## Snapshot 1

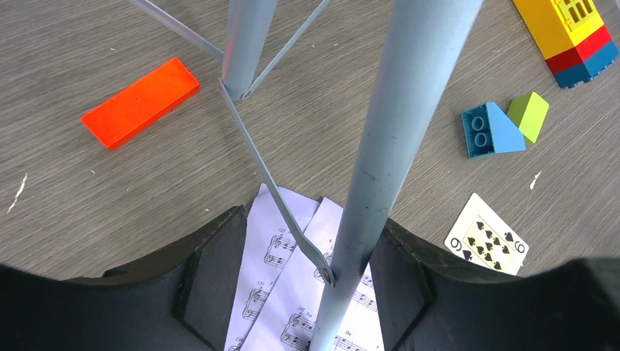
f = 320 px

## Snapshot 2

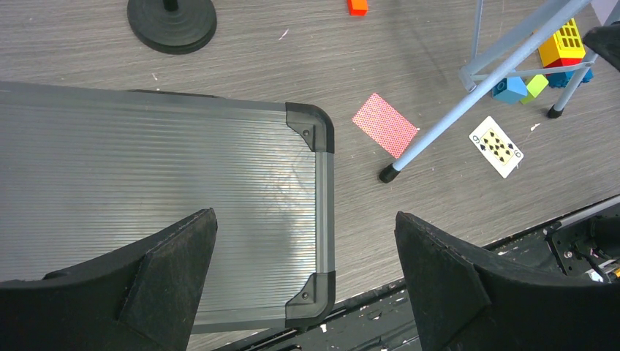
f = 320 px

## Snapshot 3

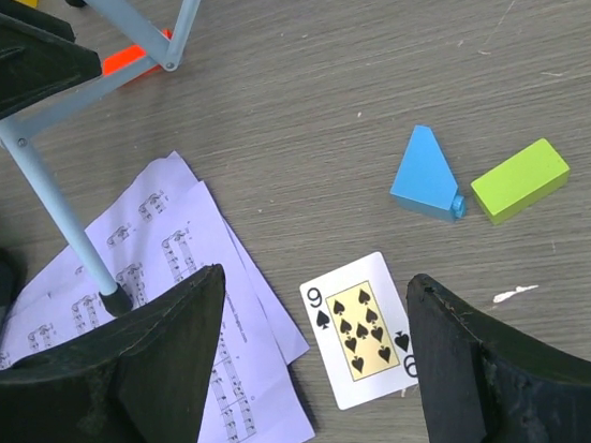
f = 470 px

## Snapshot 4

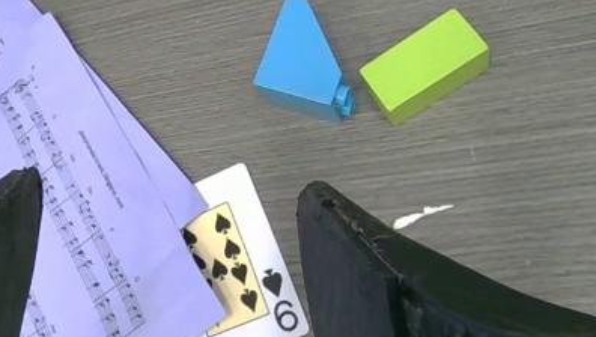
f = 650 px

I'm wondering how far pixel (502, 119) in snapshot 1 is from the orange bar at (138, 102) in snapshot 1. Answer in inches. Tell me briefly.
Straight line: 12.0 inches.

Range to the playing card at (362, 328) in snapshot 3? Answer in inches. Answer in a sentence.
That's 11.9 inches.

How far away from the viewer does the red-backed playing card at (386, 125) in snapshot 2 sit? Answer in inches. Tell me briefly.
Approximately 18.3 inches.

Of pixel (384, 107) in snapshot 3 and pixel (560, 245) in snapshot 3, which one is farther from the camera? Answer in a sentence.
Pixel (384, 107) in snapshot 3 is more distant.

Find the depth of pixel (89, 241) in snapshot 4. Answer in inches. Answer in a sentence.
The depth is 13.2 inches.

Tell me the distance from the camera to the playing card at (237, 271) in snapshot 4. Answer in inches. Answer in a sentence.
It's 12.6 inches away.

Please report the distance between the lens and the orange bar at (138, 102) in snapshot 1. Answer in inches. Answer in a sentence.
Its depth is about 8.4 inches.

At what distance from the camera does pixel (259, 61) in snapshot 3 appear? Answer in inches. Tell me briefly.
Estimated at 15.6 inches.

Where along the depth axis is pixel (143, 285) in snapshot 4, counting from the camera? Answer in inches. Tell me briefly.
Looks like 12.8 inches.

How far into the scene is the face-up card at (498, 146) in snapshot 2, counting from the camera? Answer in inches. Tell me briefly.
20.0 inches, roughly.

